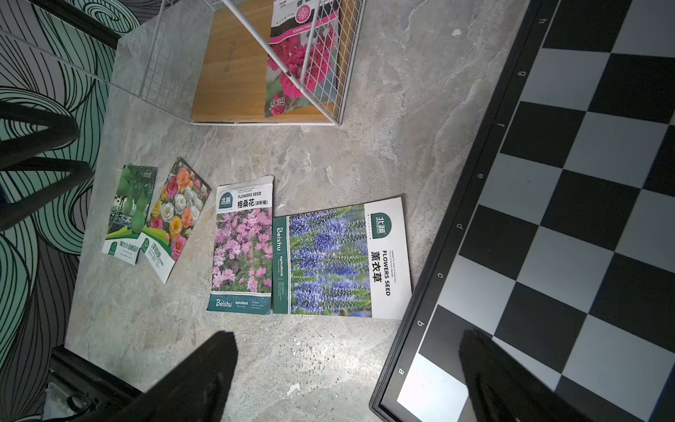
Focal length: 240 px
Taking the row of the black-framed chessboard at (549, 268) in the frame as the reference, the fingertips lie below it.
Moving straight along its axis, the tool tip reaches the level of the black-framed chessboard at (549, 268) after 6.7 cm.
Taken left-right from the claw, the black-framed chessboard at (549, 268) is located 14.1 cm right.
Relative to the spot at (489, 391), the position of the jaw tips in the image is higher.
